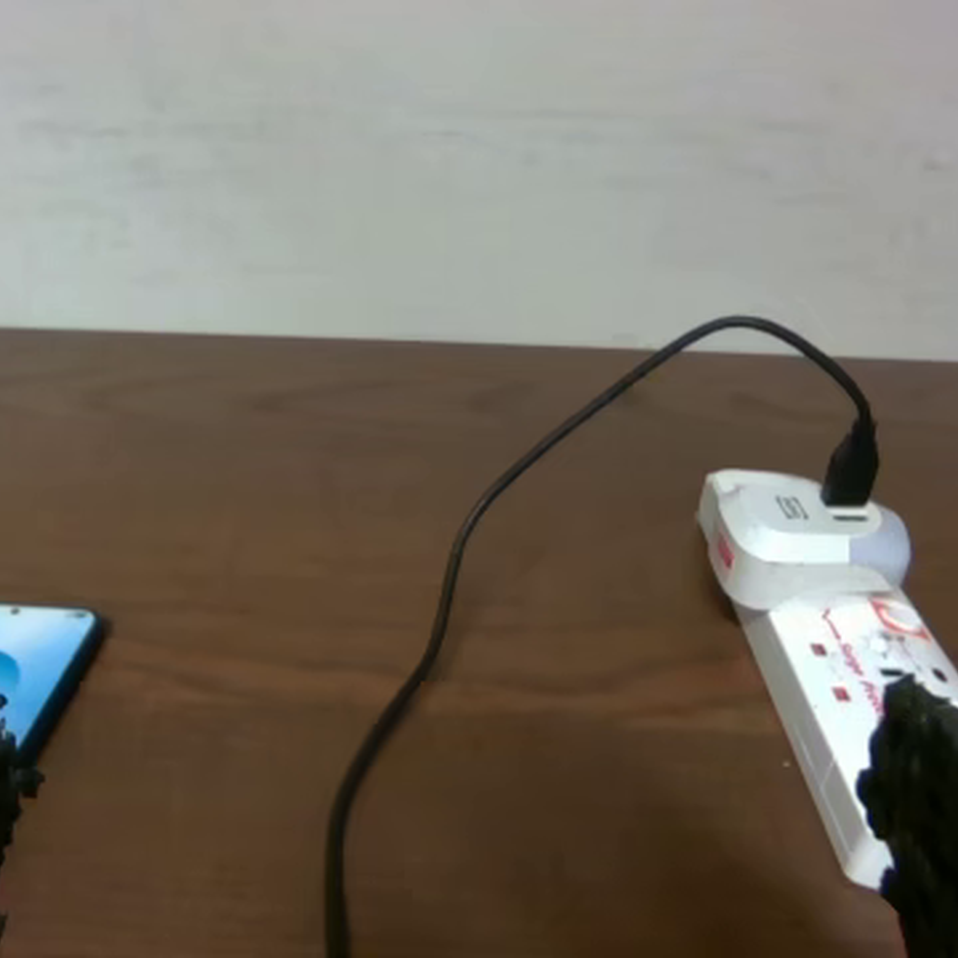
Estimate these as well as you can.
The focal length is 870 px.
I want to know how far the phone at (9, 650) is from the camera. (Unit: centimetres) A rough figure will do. I'd estimate 33 centimeters.
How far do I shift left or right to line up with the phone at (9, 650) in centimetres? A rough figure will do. Roughly 16 centimeters to the left for the phone at (9, 650).
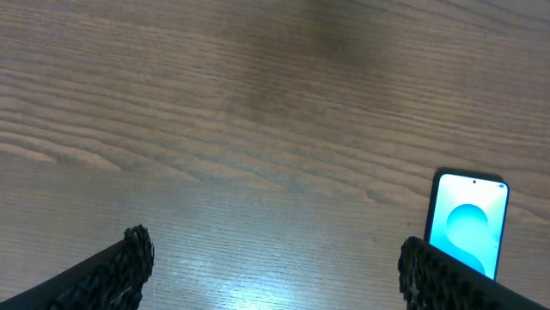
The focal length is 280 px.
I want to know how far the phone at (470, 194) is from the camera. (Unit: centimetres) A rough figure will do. I'd estimate 27 centimeters.
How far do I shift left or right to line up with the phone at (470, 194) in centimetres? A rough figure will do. Roughly 19 centimeters to the right for the phone at (470, 194).
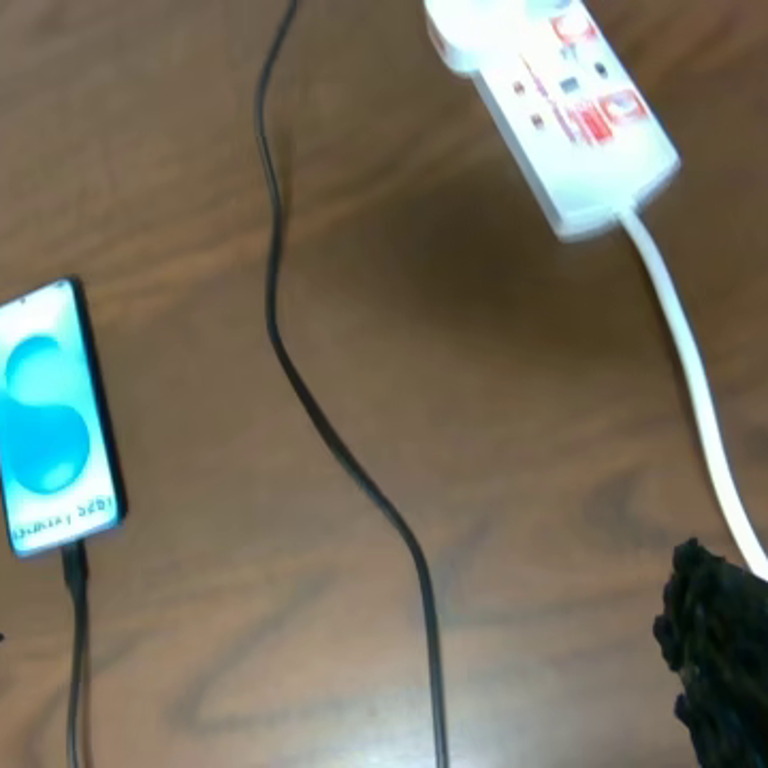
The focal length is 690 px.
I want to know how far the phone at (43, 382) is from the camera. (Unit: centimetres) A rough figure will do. I'd estimate 42 centimeters.
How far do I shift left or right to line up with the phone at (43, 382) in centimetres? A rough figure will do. Roughly 15 centimeters to the left for the phone at (43, 382).
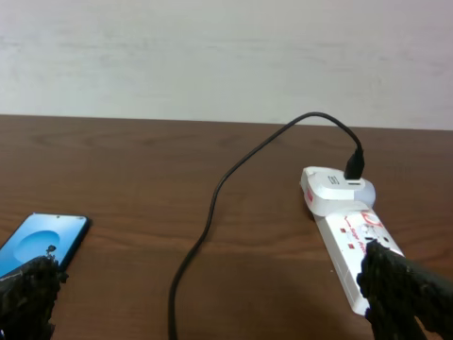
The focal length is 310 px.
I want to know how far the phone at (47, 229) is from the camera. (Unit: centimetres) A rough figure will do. I'd estimate 33 centimeters.
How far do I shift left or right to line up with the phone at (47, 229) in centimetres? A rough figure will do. Roughly 17 centimeters to the left for the phone at (47, 229).
